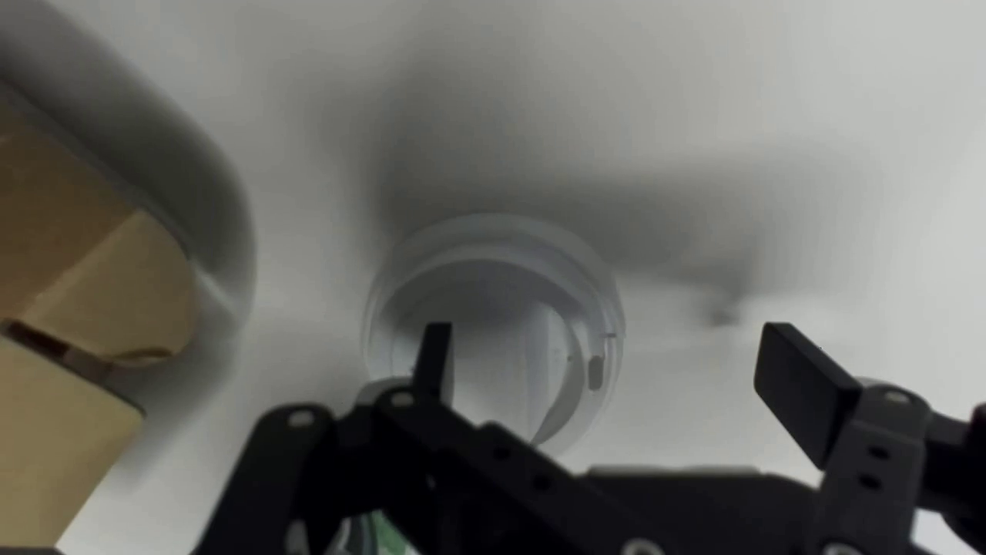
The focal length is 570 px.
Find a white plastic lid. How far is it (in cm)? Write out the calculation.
Position in the image: (498, 274)
Endpoints: (383, 269), (619, 367)
Size in pixels = sqrt((619 - 383)^2 + (367 - 269)^2) = 256 px
Physical size ≈ 7.9 cm
Distance from the camera = focal length * physical size / size in pixels = 570 * 7.9 / 256 = 17.6 cm
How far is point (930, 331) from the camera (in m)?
0.175
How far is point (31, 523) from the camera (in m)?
0.180
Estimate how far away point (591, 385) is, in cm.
17.3
